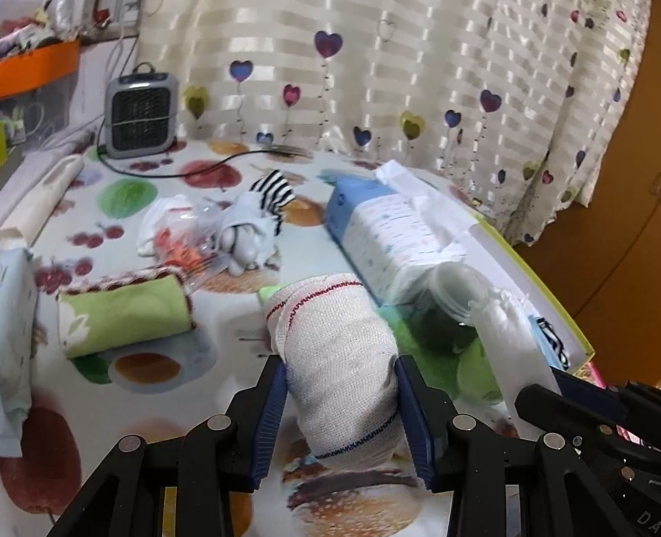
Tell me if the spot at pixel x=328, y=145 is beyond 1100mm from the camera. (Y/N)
N

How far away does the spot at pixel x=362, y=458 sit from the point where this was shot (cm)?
about 9.8cm

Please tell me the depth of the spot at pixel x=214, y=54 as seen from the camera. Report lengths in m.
about 0.461m

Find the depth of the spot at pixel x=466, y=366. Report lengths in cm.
about 23.2cm

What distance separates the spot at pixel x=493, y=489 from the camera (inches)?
about 1.9in

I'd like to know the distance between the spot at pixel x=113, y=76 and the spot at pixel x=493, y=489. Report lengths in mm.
about 793mm

